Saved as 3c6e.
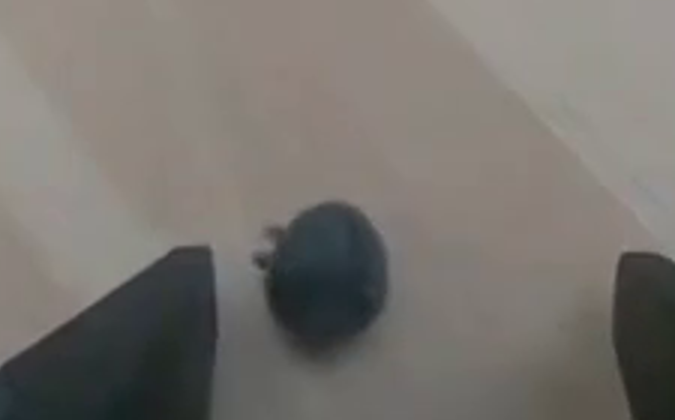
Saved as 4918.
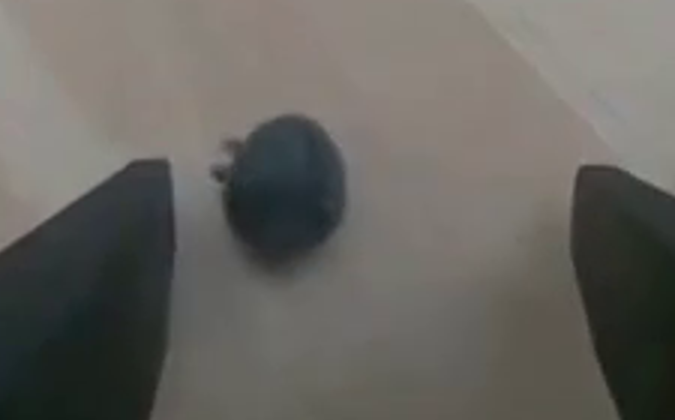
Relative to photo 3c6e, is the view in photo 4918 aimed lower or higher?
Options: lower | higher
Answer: lower
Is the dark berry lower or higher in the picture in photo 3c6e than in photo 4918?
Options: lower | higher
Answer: lower
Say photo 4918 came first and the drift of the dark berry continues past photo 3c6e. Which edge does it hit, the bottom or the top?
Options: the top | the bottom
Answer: the bottom
